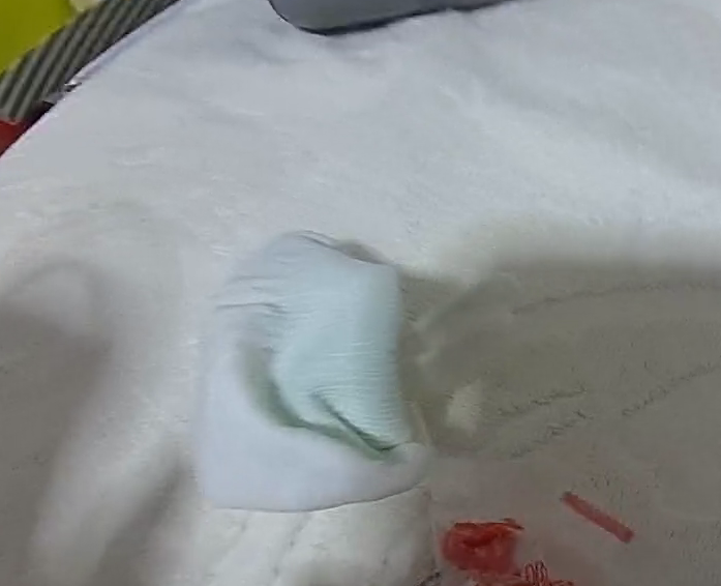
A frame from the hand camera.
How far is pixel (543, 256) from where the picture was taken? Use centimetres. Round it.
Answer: 18 centimetres.
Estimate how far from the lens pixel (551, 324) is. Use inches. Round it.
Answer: 7 inches.
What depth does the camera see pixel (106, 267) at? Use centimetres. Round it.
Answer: 22 centimetres.
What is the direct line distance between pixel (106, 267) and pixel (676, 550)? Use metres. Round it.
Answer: 0.20 metres.
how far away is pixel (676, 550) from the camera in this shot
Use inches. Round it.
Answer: 5 inches.
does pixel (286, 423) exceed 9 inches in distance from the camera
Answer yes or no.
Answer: No.
